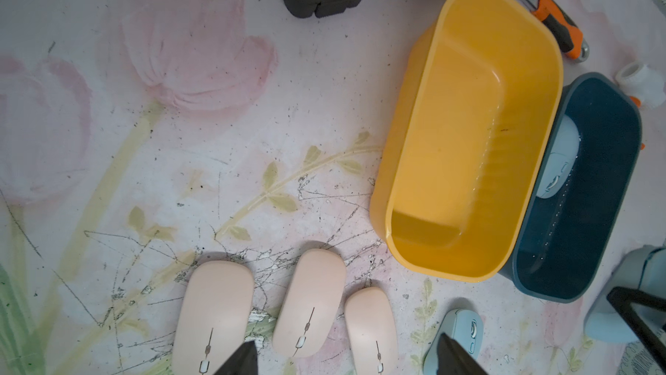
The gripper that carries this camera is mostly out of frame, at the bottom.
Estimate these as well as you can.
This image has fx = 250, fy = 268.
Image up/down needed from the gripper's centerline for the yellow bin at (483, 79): up
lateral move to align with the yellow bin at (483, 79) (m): right: 0.160
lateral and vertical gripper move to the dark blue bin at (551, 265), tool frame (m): right: 0.298, down: 0.138
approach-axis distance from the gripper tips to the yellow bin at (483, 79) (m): 0.269
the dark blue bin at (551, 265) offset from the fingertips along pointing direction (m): 0.230
